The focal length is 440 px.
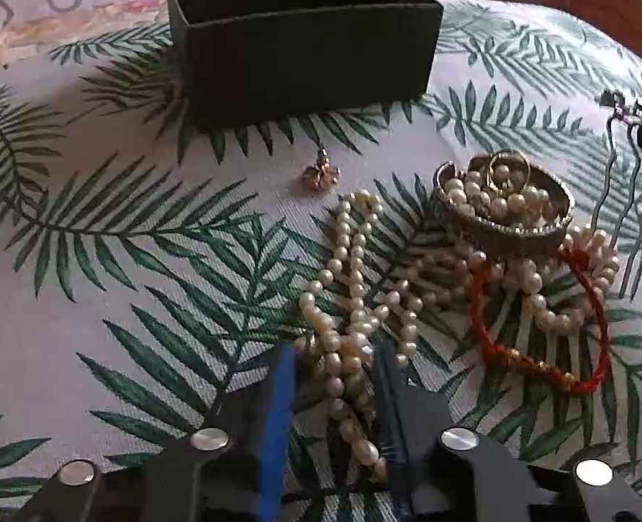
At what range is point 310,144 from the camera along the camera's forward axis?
0.199 m

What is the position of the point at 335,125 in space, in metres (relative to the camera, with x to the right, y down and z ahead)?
(0.007, -0.066, 0.209)

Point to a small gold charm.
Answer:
(319, 175)

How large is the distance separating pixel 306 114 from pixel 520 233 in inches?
4.81

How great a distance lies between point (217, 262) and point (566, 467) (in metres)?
0.136

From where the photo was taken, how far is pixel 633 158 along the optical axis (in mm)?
214

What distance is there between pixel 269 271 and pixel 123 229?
63 mm

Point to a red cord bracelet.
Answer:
[534,325]

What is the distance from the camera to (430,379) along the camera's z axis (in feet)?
0.428

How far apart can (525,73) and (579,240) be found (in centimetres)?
16.7

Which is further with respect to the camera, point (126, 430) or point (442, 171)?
point (442, 171)

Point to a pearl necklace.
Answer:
(347, 332)

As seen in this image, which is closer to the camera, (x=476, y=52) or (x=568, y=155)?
(x=568, y=155)

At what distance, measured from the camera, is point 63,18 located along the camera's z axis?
1031mm

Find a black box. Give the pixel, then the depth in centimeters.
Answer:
[300,33], 17.5 centimeters

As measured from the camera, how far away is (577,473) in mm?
63

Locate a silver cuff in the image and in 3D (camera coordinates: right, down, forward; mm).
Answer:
(509, 209), at (75, -20, 165)

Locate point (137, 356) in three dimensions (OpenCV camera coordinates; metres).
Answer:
(-0.058, 0.030, 0.130)

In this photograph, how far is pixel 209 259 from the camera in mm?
155

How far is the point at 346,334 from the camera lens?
13.8 cm

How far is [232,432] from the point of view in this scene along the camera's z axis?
8.0cm

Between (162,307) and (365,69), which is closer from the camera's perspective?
(162,307)
